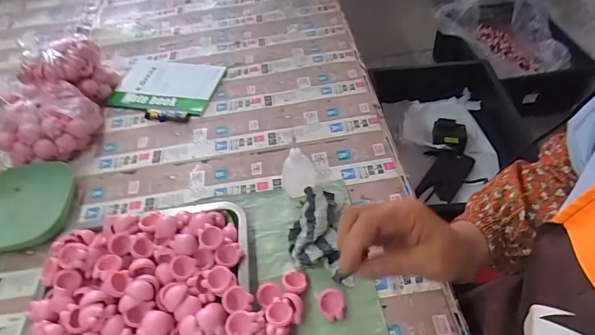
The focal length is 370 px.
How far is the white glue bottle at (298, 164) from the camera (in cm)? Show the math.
Endpoints: (291, 130), (295, 198)
Actual size ~ 9.1 cm
Apparent size = sqrt((295 - 291)**2 + (198 - 130)**2) = 68 px
Depth = focal length * actual size / apparent size = 370 * 9.1 / 68 = 49.5 cm
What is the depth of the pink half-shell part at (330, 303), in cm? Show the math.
Endpoints: (331, 288), (331, 322)
Actual size ~ 3.8 cm
Apparent size = 322 - 288 = 34 px
Depth = focal length * actual size / apparent size = 370 * 3.8 / 34 = 41.4 cm
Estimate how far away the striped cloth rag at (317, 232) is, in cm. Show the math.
Endpoints: (318, 185), (309, 267)
Actual size ~ 10.5 cm
Apparent size = sqrt((318 - 309)**2 + (267 - 185)**2) = 82 px
Depth = focal length * actual size / apparent size = 370 * 10.5 / 82 = 47.4 cm
